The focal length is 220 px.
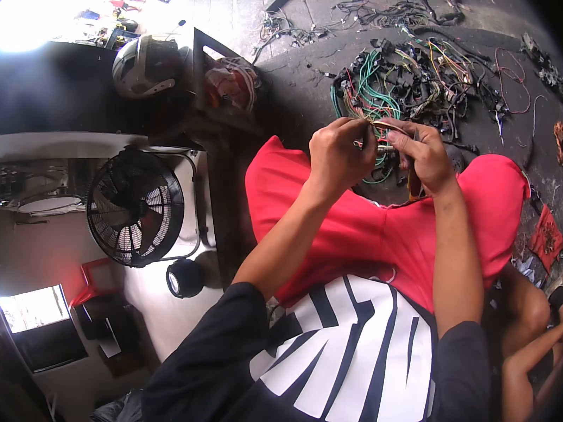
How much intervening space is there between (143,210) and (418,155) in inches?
40.41

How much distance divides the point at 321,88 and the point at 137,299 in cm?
240.0

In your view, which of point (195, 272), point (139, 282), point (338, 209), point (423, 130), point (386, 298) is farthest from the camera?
point (139, 282)

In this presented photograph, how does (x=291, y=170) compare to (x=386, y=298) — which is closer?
(x=386, y=298)

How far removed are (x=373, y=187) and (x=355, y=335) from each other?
0.661 metres

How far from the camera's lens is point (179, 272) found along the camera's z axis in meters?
1.013

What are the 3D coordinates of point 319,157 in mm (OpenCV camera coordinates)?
(49, -67, 268)

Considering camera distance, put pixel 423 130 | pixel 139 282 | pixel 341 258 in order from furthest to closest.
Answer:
pixel 139 282 → pixel 341 258 → pixel 423 130

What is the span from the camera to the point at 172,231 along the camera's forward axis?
108.4 centimetres

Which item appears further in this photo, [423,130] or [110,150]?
[110,150]

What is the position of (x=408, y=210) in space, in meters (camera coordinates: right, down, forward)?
(0.231, -0.001, 0.348)

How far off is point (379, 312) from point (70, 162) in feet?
4.959

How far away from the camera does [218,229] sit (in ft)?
3.603

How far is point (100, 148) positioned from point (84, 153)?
109 mm

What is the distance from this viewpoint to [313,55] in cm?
83.5

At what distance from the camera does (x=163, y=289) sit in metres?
1.484

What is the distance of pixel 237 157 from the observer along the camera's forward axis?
3.281 ft

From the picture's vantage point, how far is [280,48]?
134.1cm

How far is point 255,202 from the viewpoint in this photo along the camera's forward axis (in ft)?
1.437

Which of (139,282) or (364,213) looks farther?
(139,282)

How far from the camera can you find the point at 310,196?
0.948 feet

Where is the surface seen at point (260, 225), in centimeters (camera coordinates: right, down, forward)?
(-4.3, 2.9, 44.1)

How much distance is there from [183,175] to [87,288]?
1.927 metres
